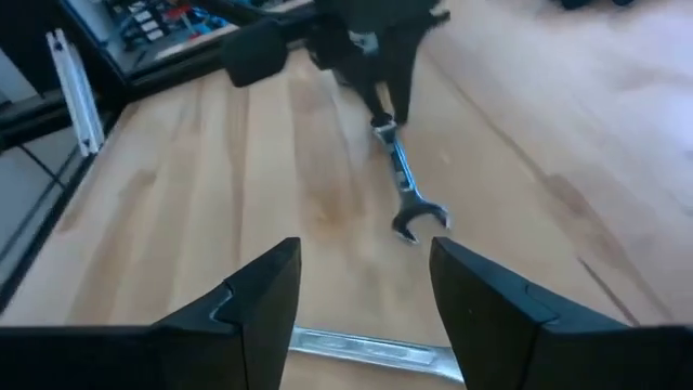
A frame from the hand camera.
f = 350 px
**Is it point (x=75, y=23) or point (x=52, y=364) that's closer to the camera? Reply in plain English.**
Point (x=52, y=364), it seems.

**Is it point (x=388, y=296) or point (x=154, y=17) that's closer to the camera? Reply in plain English.**
Point (x=388, y=296), it seems.

**Is it point (x=29, y=208) or point (x=383, y=147) that's closer to the camera? Reply in plain English.**
Point (x=383, y=147), it seems.

**What's the camera's distance to point (x=305, y=284), in mm? Reply in plain English.**
Roughly 197mm.

**Find the real distance, not the image one, between point (x=29, y=208) and point (x=388, y=296). Give it in mm. Reply in plain English.**
Roughly 373mm in a straight line.

